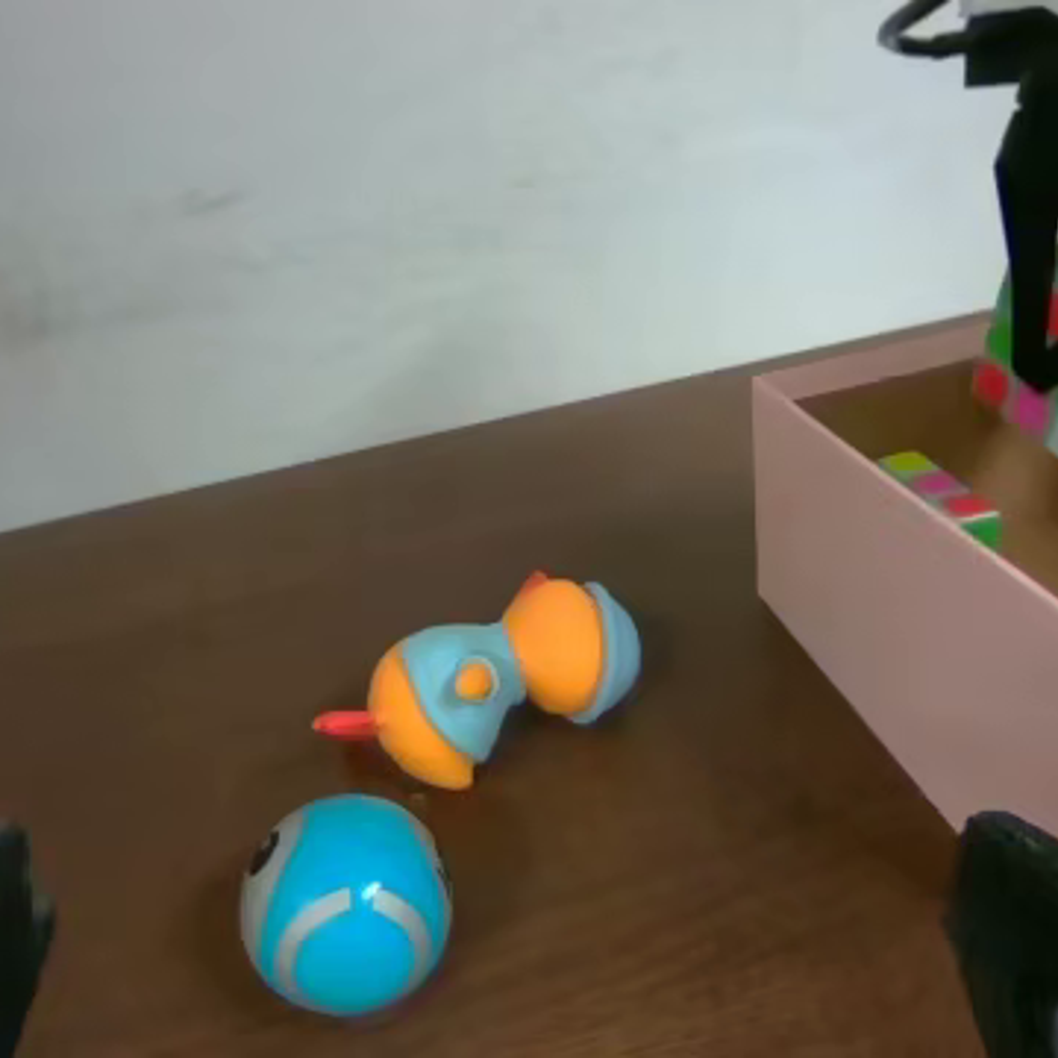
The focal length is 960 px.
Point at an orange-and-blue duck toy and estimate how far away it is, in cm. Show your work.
Position in the image: (551, 659)
Edge pixels: (380, 742), (624, 614)
Span in pixels = √((624 - 380)² + (742 - 614)²) = 276 px
True span ≈ 10.0 cm
Depth = focal length · true span / span in pixels = 960 · 10.0 / 276 = 34.8 cm
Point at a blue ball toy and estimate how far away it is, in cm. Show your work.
Position in the image: (342, 886)
Edge pixels: (242, 905), (448, 905)
Span in pixels = 448 - 242 = 206 px
True span ≈ 5.6 cm
Depth = focal length · true span / span in pixels = 960 · 5.6 / 206 = 26.1 cm
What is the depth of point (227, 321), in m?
0.575
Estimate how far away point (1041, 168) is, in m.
0.277
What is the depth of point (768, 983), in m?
0.265
